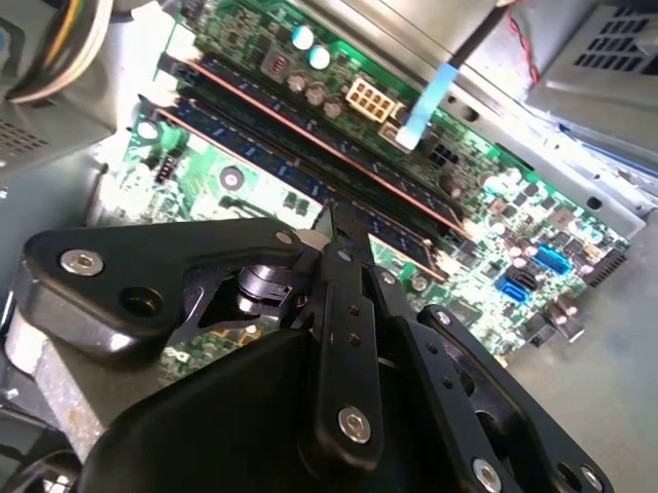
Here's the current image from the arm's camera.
Of pixel (392, 299) and pixel (541, 362), the one nearer the lens is pixel (392, 299).
The distance between the lens and pixel (469, 142) is 0.189 meters.
The camera depth at pixel (301, 334) is 0.087 meters.
